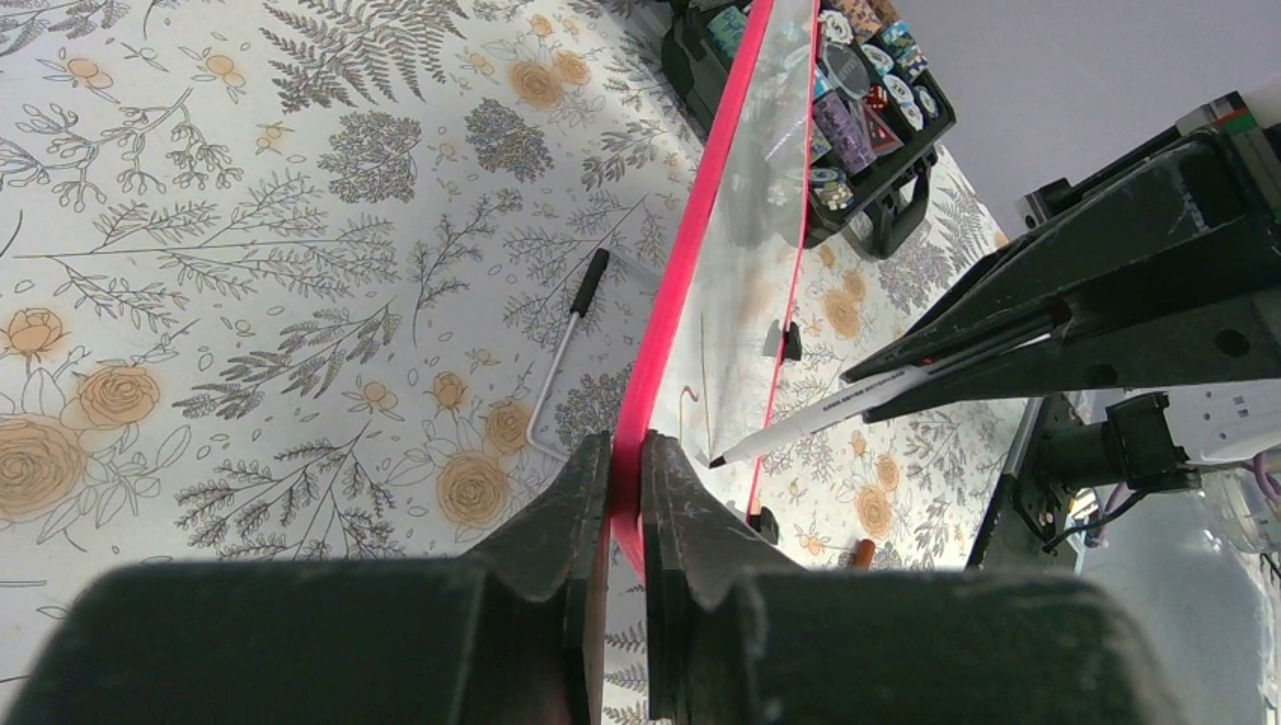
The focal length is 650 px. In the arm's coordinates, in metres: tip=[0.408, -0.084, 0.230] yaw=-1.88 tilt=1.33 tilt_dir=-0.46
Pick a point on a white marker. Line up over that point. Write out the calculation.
White marker: pixel (878, 388)
Going straight down, the gripper lands at: (409, 558)
Error right in the image ≈ 0.105 m
Error up in the image ≈ 0.042 m
Image right, in the arm's axes = (cos(yaw), sin(yaw)) = (cos(-1.88), sin(-1.88)) = (-0.304, -0.953)
Image up, in the arm's axes = (-sin(yaw), cos(yaw)) = (0.953, -0.304)
Move = error right × image right + error up × image up = 0.105 × (-0.304, -0.953) + 0.042 × (0.953, -0.304) = (0.008, -0.113) m
New position = tip + move = (0.408, -0.084) + (0.008, -0.113) = (0.416, -0.197) m
Length of the move = √(0.008² + (-0.113)²) = 0.113 m
Lined up already (within 0.02 m)? 0.113 ≥ 0.02, so no
